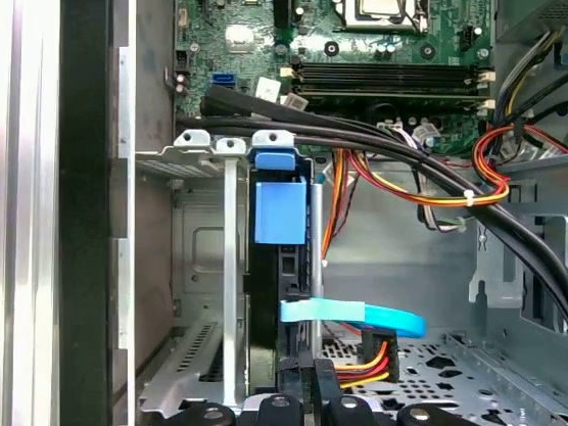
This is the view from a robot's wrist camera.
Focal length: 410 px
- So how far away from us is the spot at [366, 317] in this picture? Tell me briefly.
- The spot at [366, 317] is at a depth of 6.6 in.
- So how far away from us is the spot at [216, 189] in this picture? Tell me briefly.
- The spot at [216, 189] is at a depth of 12.9 in.
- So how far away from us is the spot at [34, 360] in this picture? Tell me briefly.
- The spot at [34, 360] is at a depth of 13.0 in.
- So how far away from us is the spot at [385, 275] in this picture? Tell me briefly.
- The spot at [385, 275] is at a depth of 13.1 in.
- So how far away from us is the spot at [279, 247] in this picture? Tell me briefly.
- The spot at [279, 247] is at a depth of 7.0 in.
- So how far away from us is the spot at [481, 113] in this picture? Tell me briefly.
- The spot at [481, 113] is at a depth of 12.5 in.
